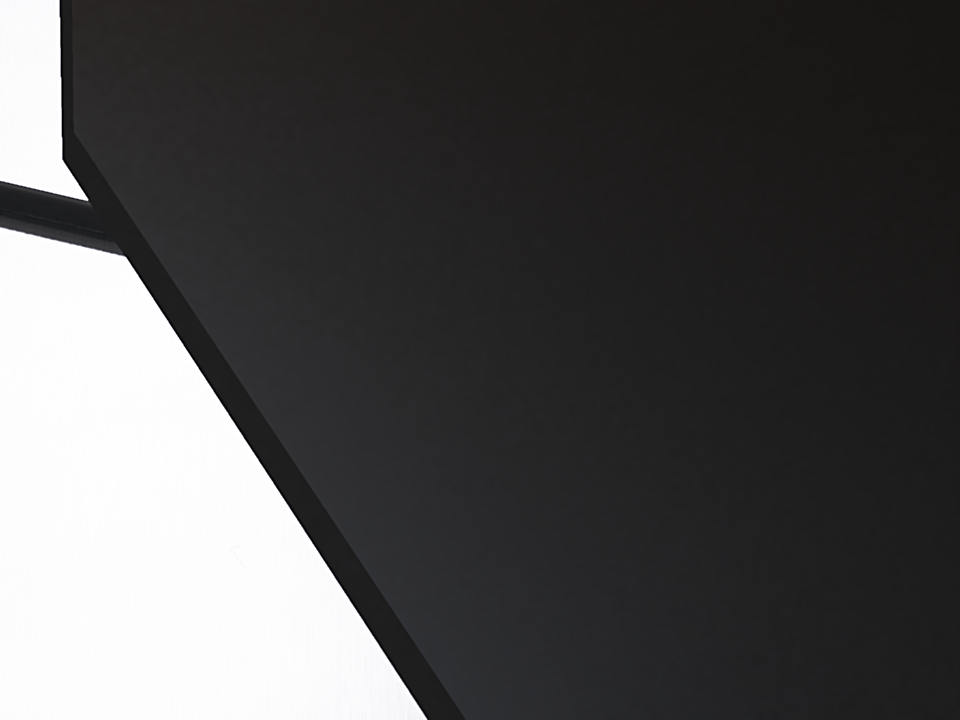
distance the spot at column 478, row 377 to the spot at column 221, row 661 (mm)	188
the spot at column 370, row 400 farther than the spot at column 866, row 259 by (mm)	140
depth to the spot at column 478, row 377 (mm)	417
camera depth of the spot at column 221, row 661 (mm)	591
the spot at column 802, row 705 distance to camera (mm)	349
the spot at column 916, row 58 distance from the spot at column 385, row 183 (mm)	145
depth to the spot at column 385, row 183 (mm)	435
